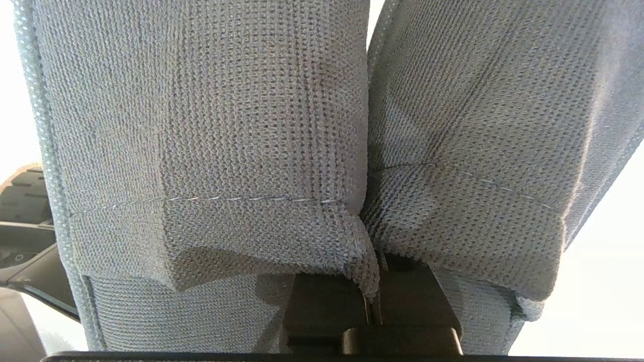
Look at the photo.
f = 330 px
The point at (27,265) has a depth from the camera of 9.8 in.
When the point at (56,333) and the point at (20,217) are compared by distance to the camera, the closer is the point at (56,333).
From the lens, the point at (50,312) is about 9.2 in away.
